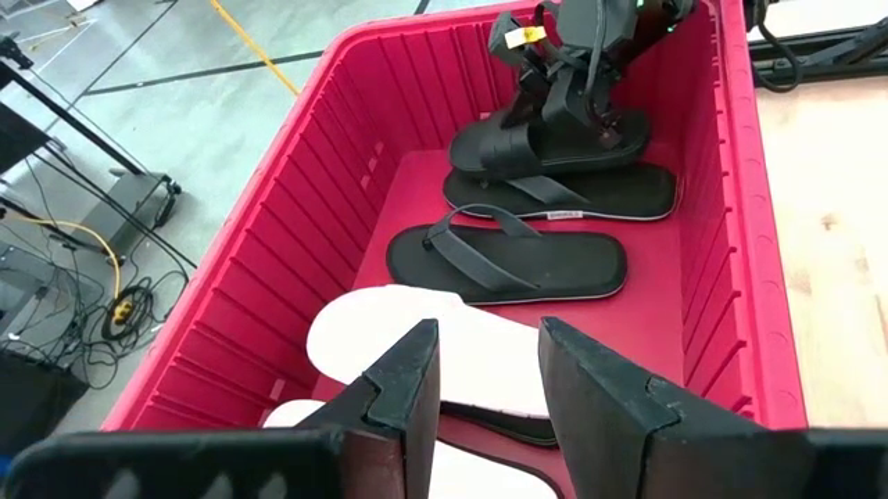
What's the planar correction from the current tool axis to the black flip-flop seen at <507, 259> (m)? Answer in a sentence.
It's 0.060 m right and 0.136 m down in the gripper's frame.
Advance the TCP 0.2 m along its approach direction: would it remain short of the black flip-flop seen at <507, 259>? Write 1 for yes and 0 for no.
1
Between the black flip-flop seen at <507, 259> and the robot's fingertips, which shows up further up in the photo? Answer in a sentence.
In the photo, the black flip-flop seen at <507, 259> appears further up.
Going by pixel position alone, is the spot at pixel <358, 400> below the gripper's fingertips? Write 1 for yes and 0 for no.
1.
